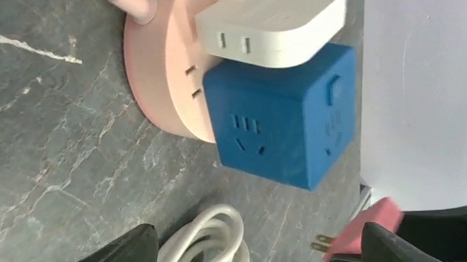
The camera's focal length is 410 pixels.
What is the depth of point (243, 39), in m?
0.17
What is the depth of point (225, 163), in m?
0.24
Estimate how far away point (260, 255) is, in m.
0.38
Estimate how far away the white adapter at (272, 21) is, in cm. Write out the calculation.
True size: about 6.7 cm
Edge pixels: (197, 15), (342, 27)
Size in the image = sqrt((342 - 197)^2 + (27 - 15)^2) = 145 px
Distance from the camera = focal length * true size / size in the image = 410 * 6.7 / 145 = 18.9 cm
